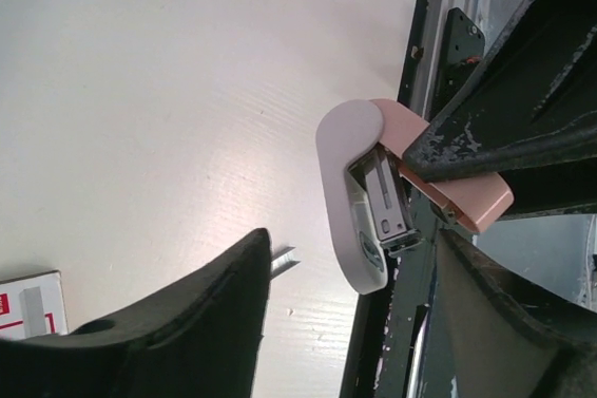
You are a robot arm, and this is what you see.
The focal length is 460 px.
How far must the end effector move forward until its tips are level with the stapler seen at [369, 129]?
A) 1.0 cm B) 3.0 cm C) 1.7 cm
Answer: B
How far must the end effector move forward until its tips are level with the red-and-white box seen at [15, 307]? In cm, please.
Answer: 1.4 cm
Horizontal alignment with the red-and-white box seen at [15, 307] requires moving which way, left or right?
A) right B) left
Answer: B
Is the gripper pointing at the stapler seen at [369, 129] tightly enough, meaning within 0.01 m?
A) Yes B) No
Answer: B
